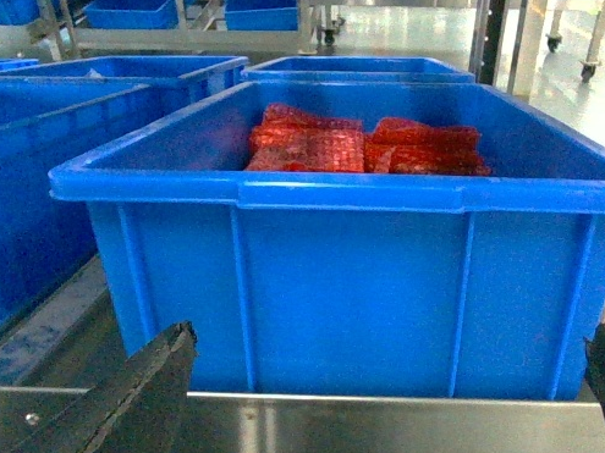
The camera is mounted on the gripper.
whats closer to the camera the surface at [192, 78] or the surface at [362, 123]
The surface at [362, 123].
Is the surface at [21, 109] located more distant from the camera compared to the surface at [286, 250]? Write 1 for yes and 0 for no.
1
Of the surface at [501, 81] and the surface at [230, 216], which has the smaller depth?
The surface at [230, 216].
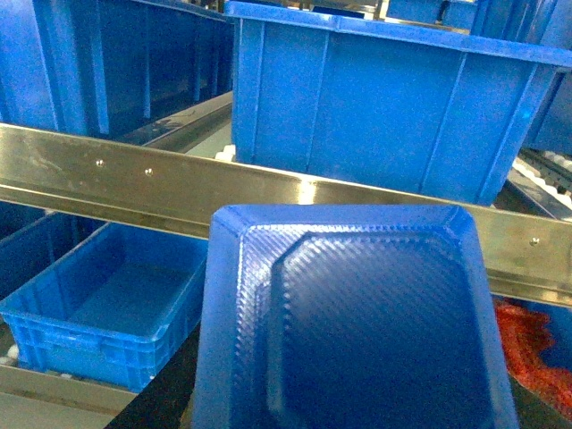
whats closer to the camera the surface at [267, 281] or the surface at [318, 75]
The surface at [267, 281].
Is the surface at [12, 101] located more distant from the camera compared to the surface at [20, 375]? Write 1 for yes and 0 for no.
0
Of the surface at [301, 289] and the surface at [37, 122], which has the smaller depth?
The surface at [301, 289].
